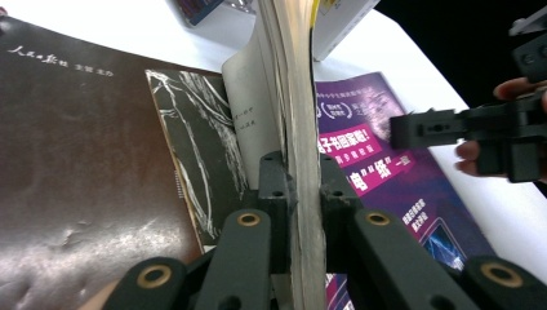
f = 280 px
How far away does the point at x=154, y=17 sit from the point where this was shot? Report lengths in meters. 0.169 m
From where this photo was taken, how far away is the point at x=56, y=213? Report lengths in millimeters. 83 mm
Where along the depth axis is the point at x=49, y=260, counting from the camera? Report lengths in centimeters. 7.6 cm
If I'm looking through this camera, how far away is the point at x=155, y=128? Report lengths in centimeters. 11.9 cm
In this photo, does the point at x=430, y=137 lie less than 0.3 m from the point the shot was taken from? Yes
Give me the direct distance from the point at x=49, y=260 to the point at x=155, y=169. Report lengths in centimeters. 4.3 cm
